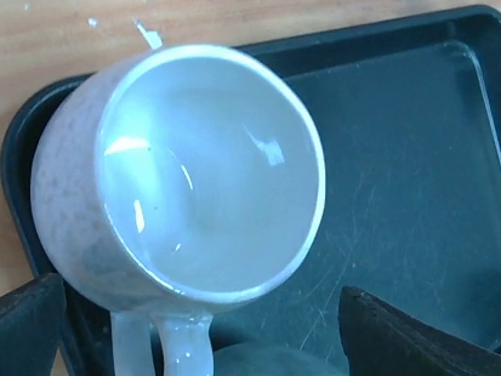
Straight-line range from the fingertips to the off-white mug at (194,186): 2.9 inches.
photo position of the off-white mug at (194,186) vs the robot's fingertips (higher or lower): Higher.
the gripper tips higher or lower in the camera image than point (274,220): Lower.
